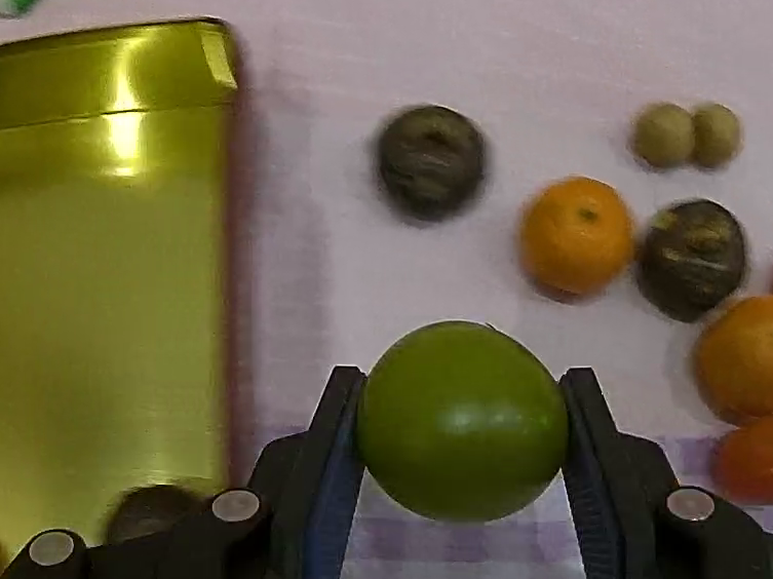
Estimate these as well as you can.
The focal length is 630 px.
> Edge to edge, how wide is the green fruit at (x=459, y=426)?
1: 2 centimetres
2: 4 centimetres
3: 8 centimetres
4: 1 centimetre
2
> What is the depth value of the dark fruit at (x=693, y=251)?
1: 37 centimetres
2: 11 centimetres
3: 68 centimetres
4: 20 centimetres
4
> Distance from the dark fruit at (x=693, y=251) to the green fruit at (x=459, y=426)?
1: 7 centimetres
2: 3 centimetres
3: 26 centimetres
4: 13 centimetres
4
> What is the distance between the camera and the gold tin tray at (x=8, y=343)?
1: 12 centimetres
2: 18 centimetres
2
